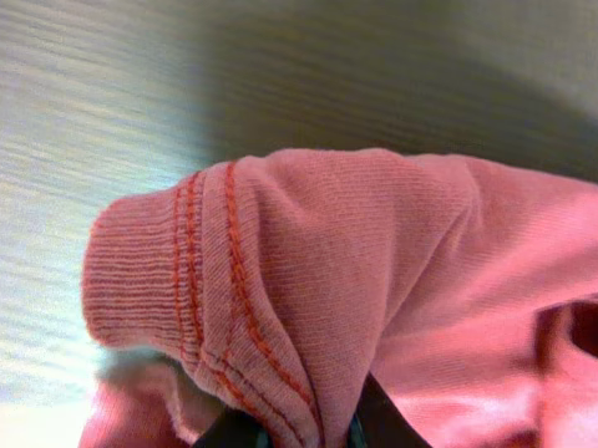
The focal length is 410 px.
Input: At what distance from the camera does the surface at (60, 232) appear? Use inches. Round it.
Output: 6 in
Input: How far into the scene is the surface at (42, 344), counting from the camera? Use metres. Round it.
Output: 0.15 m
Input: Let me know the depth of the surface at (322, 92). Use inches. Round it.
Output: 5 in
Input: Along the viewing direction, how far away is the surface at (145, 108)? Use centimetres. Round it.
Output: 13 cm
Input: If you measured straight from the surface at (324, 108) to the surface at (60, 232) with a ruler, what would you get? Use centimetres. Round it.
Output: 10 cm
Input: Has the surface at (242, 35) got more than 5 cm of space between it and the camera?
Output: yes
